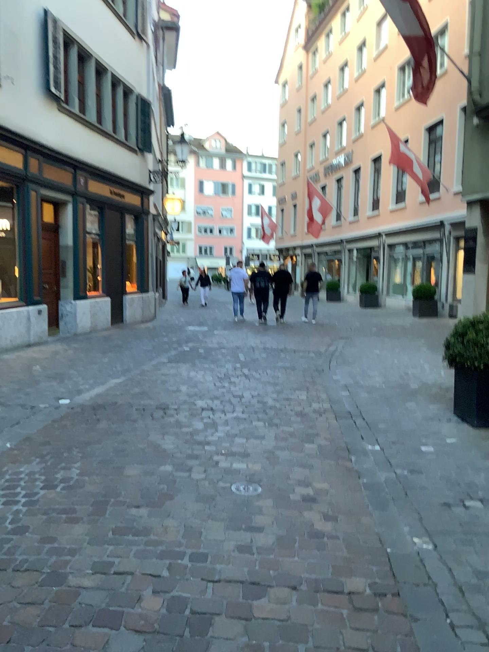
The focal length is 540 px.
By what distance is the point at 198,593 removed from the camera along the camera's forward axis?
7.15 feet

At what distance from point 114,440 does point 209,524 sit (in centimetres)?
165

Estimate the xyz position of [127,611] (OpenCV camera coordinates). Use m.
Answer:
(-0.44, 1.10, 2.04)

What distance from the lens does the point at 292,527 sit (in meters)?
2.81

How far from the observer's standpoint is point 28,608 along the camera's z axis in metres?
2.07

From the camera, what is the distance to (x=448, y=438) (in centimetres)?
448

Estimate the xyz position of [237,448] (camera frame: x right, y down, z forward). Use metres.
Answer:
(-0.05, 0.97, 4.07)

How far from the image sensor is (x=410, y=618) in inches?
82.9

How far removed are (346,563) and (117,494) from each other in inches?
54.5

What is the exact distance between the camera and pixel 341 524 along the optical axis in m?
2.87

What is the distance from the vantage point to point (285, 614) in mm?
2057

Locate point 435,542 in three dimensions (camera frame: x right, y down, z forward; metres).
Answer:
(0.98, 1.14, 2.76)

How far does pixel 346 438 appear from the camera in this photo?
445cm

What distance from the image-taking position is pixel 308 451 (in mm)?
4086

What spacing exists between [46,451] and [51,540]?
59.3 inches
